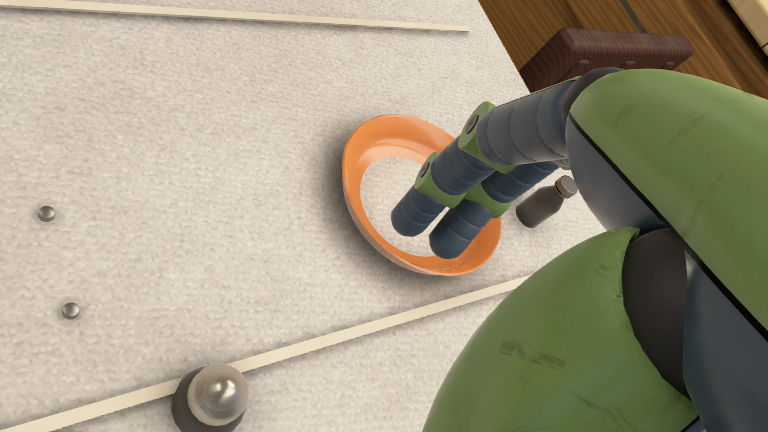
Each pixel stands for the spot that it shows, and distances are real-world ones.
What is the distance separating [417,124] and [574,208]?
265mm

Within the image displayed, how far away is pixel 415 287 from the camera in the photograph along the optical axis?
2.126ft

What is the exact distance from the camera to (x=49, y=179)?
20.33 inches

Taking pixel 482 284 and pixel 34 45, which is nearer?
pixel 34 45

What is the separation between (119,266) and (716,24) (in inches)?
51.94

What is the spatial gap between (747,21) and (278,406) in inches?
46.58

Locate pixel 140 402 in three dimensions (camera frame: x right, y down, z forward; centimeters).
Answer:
(-17.9, 13.7, 46.2)

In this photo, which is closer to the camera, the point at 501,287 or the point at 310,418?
the point at 310,418

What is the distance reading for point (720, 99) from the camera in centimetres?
9.1

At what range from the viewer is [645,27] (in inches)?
55.91

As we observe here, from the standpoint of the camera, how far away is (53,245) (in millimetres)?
493

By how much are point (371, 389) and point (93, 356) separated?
233 mm

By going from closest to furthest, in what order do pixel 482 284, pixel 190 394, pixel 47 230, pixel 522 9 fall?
pixel 190 394
pixel 47 230
pixel 482 284
pixel 522 9

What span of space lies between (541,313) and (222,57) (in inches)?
25.43

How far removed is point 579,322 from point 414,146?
67.0 cm

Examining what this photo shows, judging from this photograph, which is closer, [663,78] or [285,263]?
[663,78]

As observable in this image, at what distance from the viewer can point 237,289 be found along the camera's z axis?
0.55 meters

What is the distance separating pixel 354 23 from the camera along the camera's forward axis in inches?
31.37

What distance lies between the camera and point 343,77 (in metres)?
0.75

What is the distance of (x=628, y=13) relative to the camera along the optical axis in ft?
4.75

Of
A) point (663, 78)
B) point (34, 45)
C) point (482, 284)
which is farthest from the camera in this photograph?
point (482, 284)

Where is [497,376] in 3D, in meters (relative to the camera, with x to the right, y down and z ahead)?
(0.015, 0.022, 0.086)

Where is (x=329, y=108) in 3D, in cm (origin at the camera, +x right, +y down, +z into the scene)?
(-6.2, -12.2, 71.2)
